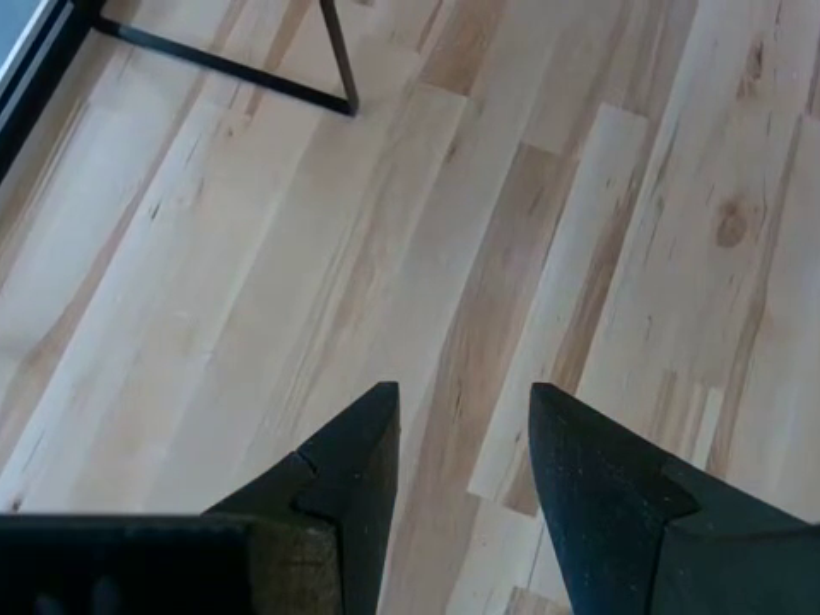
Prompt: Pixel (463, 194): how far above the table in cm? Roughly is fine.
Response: 0 cm.

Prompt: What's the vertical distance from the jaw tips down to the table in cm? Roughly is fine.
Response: 24 cm.

